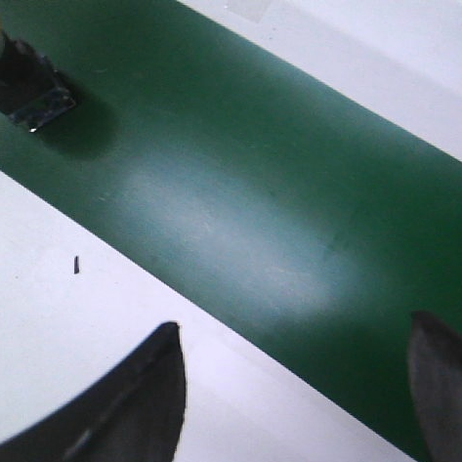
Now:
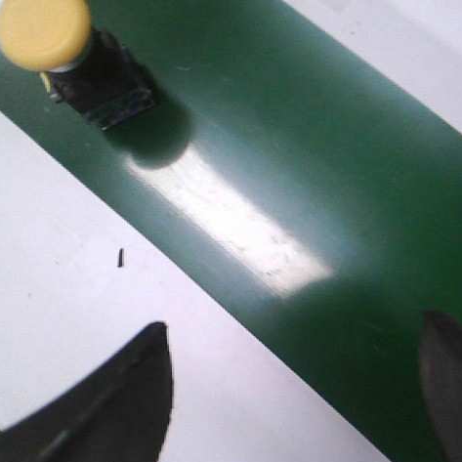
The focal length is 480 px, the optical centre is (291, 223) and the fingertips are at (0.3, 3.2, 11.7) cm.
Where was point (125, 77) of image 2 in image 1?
[40, 77]
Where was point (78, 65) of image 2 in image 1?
out of view
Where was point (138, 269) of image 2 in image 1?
[94, 273]
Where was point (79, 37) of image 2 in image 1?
out of view
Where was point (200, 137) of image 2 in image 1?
[126, 132]
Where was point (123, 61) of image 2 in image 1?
[38, 64]
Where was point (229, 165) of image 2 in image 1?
[158, 157]
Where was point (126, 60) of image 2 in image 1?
[42, 63]
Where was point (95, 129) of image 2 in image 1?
[23, 130]
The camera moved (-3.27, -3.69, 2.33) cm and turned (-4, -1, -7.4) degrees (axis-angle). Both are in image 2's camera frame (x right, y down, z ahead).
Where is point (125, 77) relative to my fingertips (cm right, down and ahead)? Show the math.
In image 1: (40, 77)
Lens distortion: small
With the camera's turn undone = (40, 77) rotated by (4, 1, 7.4) degrees = (67, 10)
Parallax in y = 10 - 77 = -67 px
Pixels from centre = 10 - 223 = -213 px
Depth = (focal length * move down - pixels from centre * move ahead) / parallax = (480 * (-3.69) - (-213) * 2.33) / (-67) = (-1771.2 - (-496.29)) / (-67) = -1274.91 / (-67) = 19.0 cm
Right of the camera = (x - centre x) * depth / focal length = (125 - 291) * 19.0 / 480 = -6.6 cm
Down from the camera = (y - centre y) * depth / focal length = (77 - 223) * 19.0 / 480 = -5.8 cm
Offset = (right, down, depth) - fingertips = (-6.6, -5.8, 19.0) - (0.3, 3.2, 11.7) = (-6.9, -9.0, 7.3) cm
Between the fingers? no
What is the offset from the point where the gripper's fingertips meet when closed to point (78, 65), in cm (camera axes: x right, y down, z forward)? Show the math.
In image 1: out of view, so can't triangulate
Estimated depth ≈ 17.1 cm
Right of the camera ≈ -7.5 cm
Down from the camera ≈ -5.5 cm
Offset = (right, down, depth) - fingertips = (-7.5, -5.5, 17.1) - (0.3, 3.2, 11.7) = (-7.8, -8.7, 5.4) cm
Between the fingers? no
